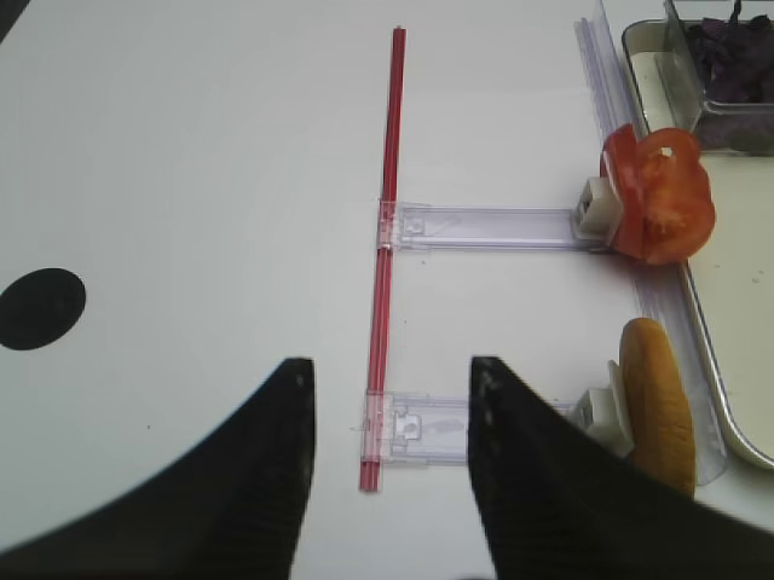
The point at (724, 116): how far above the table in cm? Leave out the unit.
3.4
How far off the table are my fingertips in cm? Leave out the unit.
21.2
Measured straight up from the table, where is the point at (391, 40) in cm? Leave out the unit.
0.0
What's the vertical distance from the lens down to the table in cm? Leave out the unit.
32.9
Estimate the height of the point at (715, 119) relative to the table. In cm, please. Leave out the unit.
3.1
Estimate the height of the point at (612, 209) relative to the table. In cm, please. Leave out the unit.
3.7
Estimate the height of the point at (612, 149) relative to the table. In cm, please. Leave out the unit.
5.1
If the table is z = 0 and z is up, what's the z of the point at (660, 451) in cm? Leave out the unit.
7.9
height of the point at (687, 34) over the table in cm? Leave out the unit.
4.0
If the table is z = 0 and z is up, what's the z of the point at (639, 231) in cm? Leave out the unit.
3.8
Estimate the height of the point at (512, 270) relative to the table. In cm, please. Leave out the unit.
0.0
